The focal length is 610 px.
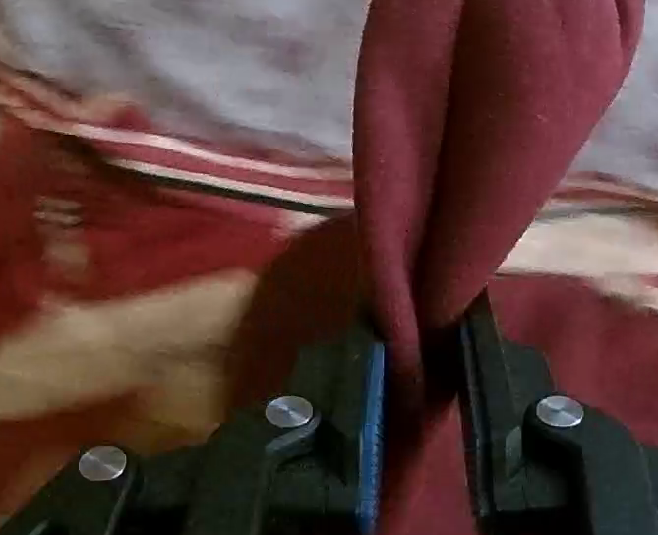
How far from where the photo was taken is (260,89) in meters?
0.33

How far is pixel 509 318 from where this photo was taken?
308mm

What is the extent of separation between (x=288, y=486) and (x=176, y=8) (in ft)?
0.96

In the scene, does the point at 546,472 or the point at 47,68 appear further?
the point at 47,68

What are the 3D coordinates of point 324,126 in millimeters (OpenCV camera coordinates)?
(-3, -79, 335)

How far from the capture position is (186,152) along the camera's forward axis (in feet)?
1.09

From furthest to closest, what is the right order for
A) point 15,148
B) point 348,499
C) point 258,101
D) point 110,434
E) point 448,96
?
point 258,101 → point 15,148 → point 110,434 → point 448,96 → point 348,499

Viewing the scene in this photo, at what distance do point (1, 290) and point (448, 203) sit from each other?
257 mm

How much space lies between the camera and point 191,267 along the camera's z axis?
31.0cm

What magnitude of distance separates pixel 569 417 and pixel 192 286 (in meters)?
0.25

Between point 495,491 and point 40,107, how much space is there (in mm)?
310

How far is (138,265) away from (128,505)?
9.79 inches

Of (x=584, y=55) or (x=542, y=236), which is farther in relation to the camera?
(x=542, y=236)

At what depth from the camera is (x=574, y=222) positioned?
0.36 metres

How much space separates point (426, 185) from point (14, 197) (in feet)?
0.85

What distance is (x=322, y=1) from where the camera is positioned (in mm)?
306

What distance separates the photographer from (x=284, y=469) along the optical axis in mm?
80

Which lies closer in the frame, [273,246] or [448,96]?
[448,96]

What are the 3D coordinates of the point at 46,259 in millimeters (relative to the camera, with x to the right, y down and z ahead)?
(-148, 1, 294)

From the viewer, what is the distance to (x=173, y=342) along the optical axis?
284 millimetres

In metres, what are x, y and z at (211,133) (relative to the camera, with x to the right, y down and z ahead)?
(-0.067, -0.074, 0.334)

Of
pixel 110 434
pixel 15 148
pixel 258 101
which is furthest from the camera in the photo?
pixel 258 101

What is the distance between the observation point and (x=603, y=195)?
0.35m
